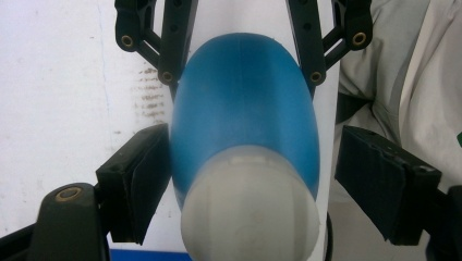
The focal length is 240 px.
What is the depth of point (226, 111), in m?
0.064
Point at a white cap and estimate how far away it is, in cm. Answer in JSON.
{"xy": [251, 218], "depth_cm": 4.2}
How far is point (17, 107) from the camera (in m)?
0.318
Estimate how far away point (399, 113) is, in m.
0.397
